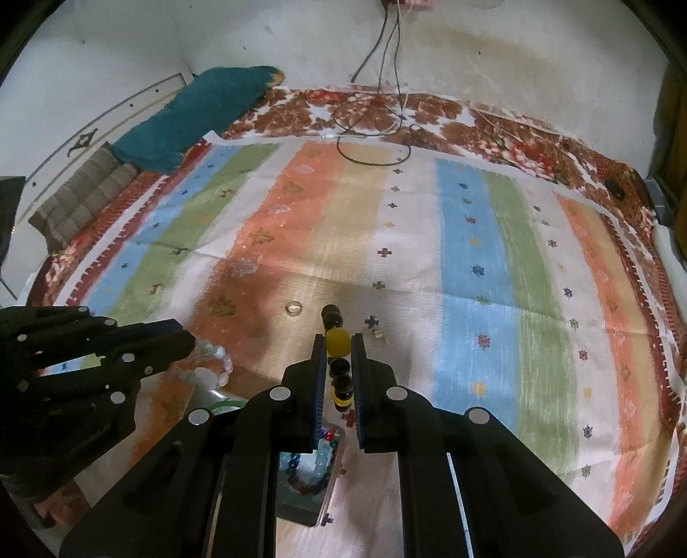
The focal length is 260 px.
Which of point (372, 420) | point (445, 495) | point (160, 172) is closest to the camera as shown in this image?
point (445, 495)

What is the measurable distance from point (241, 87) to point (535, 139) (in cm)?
100.2

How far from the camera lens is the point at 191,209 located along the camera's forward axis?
0.454 meters

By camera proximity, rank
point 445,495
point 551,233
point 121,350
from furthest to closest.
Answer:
point 551,233, point 121,350, point 445,495

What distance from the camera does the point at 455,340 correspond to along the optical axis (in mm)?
286

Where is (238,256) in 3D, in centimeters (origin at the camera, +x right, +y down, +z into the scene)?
(-15.6, -3.7, 37.2)

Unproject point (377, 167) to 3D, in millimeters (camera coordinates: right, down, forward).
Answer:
(72, -236, 512)

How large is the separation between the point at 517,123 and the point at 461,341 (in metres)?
0.808

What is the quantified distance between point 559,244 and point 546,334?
0.230 m

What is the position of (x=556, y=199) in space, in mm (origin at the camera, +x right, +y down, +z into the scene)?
(535, -204, 477)

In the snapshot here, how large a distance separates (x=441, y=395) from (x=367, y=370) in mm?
204

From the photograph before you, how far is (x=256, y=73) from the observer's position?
723mm

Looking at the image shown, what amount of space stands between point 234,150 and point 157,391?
2.011 feet

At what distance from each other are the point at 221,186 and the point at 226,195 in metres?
0.049

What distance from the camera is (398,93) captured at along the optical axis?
71.3 cm

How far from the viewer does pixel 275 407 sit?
0.232 ft

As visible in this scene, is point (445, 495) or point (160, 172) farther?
point (160, 172)

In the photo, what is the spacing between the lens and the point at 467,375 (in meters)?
0.261

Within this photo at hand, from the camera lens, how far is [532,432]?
0.681 feet

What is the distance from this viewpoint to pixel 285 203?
1.462ft

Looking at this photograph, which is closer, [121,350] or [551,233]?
[121,350]

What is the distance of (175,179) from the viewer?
533mm

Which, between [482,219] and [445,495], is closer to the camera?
[445,495]
